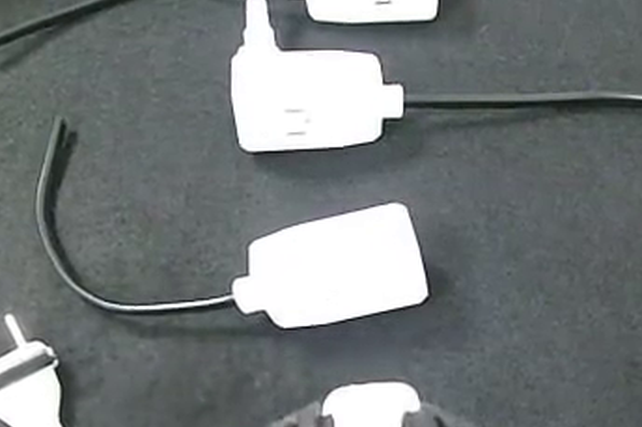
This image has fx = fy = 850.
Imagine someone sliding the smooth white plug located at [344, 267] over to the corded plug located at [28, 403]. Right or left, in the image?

left

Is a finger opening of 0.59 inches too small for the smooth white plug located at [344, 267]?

yes

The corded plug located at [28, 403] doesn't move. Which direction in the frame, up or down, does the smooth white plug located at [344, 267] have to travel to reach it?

down

